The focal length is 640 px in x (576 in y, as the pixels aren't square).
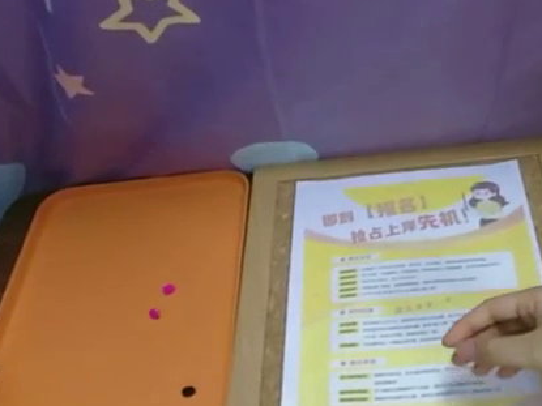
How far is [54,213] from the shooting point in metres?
0.67

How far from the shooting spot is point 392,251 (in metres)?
0.54

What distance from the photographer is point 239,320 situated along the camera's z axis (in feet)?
1.74

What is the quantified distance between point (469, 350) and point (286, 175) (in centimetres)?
31.4

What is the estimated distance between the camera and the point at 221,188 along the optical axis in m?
0.65

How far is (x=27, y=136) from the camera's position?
65.4 cm

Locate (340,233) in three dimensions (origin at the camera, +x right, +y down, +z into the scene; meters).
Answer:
(0.063, 0.030, 0.569)

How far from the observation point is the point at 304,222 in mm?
588

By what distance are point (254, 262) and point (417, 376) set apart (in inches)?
7.31

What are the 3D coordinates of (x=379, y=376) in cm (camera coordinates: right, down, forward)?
(8.1, 14.3, 46.2)

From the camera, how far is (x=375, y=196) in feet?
1.94

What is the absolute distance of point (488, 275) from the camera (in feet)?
1.63

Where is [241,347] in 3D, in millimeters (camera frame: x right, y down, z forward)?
(-22, 128, 511)

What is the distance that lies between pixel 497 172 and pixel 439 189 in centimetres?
5.8

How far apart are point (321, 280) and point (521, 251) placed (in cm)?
16.9

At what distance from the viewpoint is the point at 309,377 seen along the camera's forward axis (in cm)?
47.7
